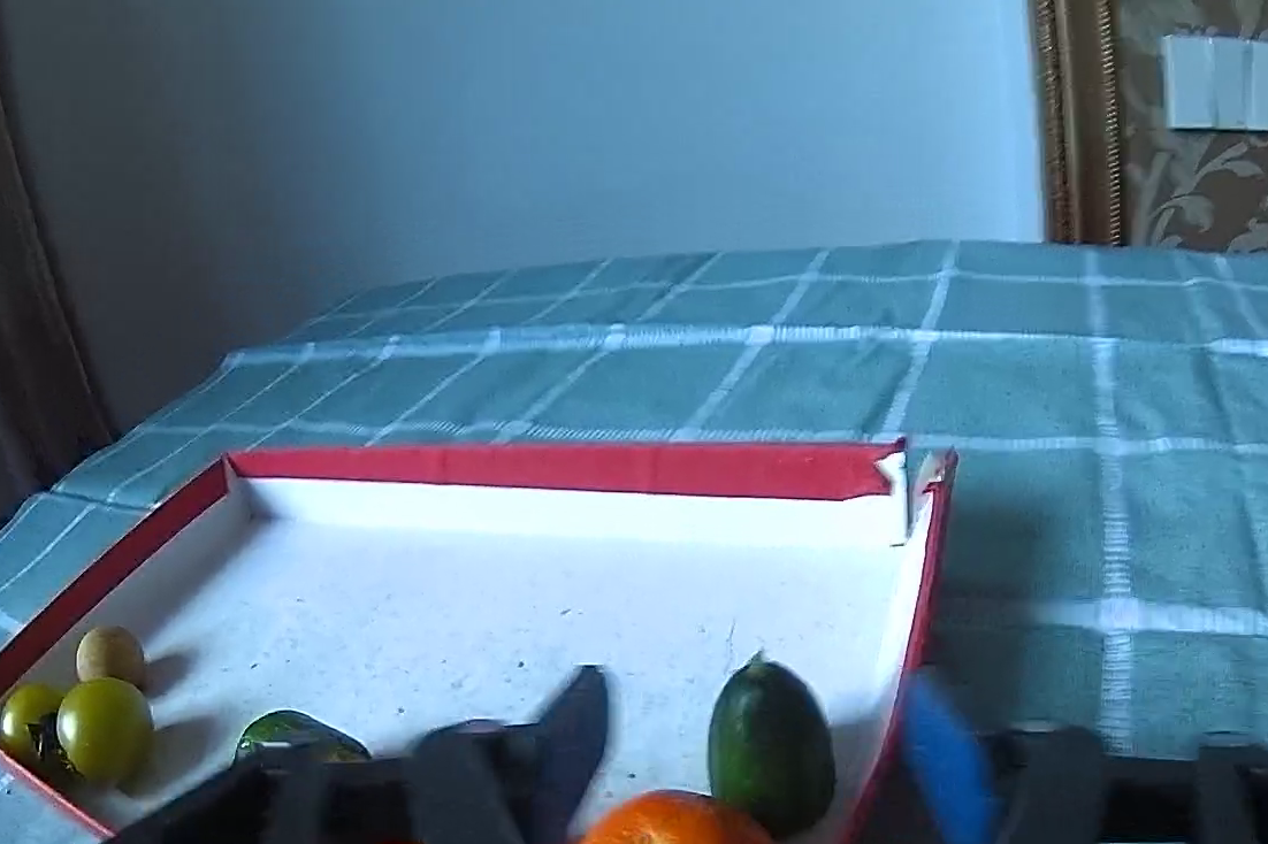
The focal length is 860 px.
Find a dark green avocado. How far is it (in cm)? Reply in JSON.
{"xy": [770, 745], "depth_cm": 17.9}
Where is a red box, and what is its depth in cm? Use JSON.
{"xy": [563, 467], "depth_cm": 30.6}
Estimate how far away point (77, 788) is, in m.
0.204
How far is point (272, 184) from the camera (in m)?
0.831
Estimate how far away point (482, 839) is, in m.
0.070
